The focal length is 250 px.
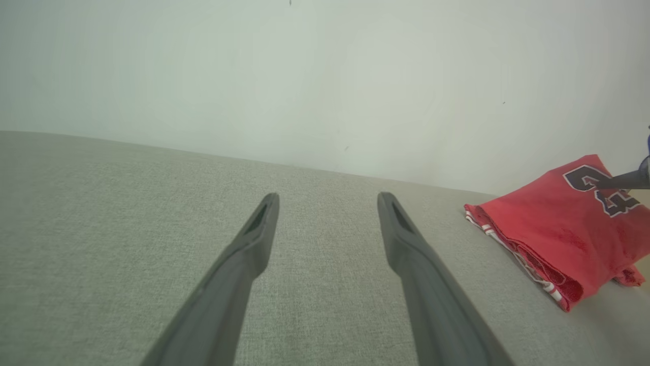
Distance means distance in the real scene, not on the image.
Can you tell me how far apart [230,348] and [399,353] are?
0.522ft

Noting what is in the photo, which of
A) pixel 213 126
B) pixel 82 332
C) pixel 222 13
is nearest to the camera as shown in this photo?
pixel 82 332

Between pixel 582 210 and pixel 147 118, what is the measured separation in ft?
2.420

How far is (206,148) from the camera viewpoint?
0.517m

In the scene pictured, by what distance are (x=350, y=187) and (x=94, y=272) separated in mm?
308

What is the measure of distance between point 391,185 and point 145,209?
1.205 ft

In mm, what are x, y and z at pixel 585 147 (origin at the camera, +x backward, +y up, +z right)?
(-782, 155, 879)

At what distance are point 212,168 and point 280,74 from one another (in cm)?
25.5

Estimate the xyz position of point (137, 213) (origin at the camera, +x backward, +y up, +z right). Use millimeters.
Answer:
(-221, -19, -174)

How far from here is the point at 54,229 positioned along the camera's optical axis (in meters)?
0.184

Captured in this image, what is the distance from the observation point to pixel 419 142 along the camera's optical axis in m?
0.629

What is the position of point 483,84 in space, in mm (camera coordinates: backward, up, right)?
(-585, 267, 386)

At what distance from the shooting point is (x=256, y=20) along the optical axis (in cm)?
42.5

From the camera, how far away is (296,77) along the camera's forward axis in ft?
1.602

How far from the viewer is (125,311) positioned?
150mm

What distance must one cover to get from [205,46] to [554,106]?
0.901 metres

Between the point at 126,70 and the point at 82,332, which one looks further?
the point at 126,70

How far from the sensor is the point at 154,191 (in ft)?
0.834

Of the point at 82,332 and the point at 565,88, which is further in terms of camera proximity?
the point at 565,88

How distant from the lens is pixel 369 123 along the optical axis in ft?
1.879

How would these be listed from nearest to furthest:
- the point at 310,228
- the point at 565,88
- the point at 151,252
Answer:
the point at 151,252 → the point at 310,228 → the point at 565,88

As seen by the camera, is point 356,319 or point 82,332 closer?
point 82,332

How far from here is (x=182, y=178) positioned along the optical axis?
0.289 metres
